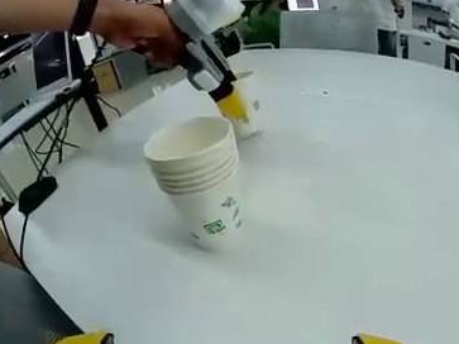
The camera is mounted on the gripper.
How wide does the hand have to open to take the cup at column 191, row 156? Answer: Close to 6.2 cm.
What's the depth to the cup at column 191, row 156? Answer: That's 18.4 cm.
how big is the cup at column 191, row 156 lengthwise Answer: It measures roughly 12.3 cm.
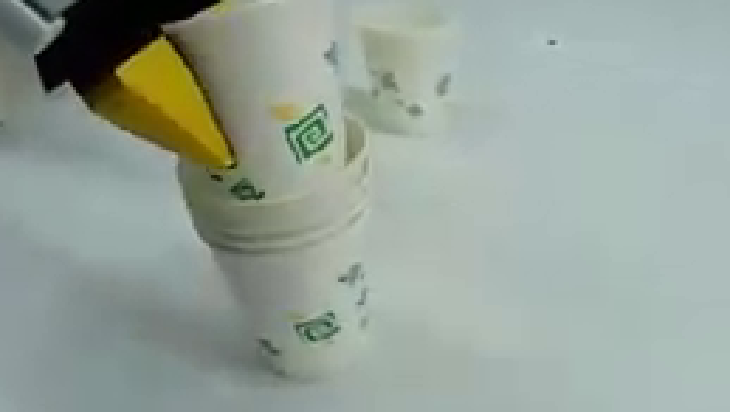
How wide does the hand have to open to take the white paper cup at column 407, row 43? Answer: Close to 6.1 cm.
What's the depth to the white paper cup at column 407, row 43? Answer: That's 37.1 cm.
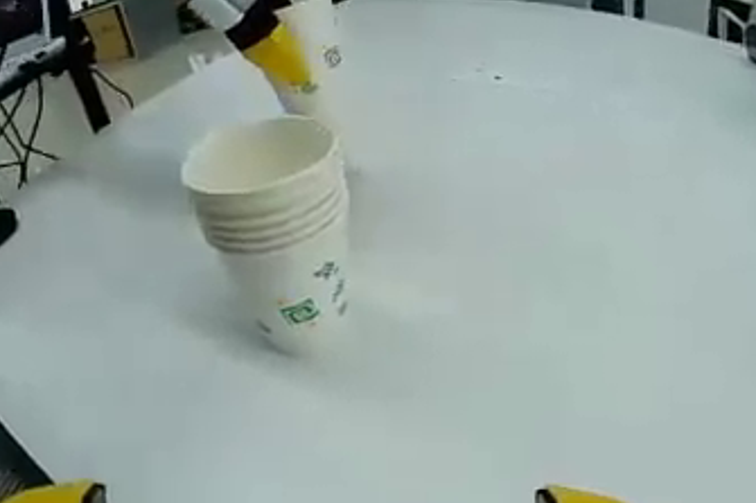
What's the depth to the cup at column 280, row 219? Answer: That's 20.0 cm.
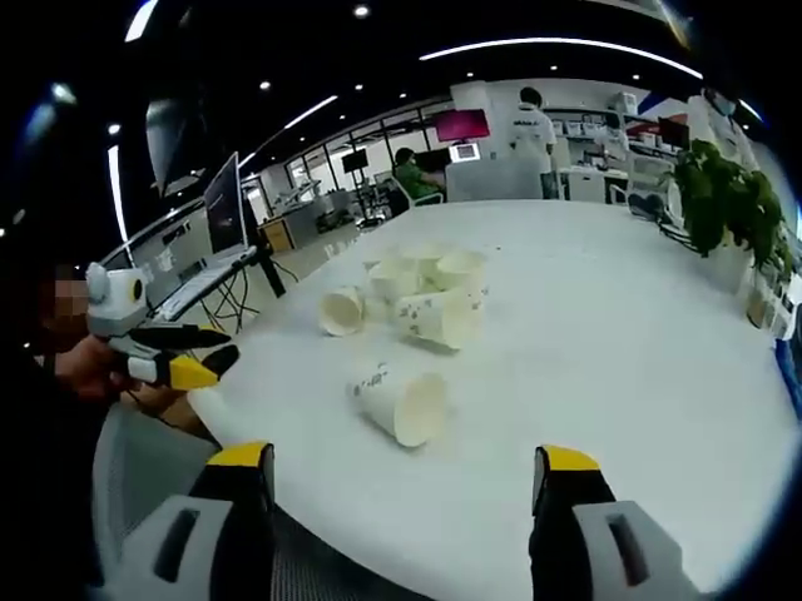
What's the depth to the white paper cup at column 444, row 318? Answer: That's 29.4 cm.
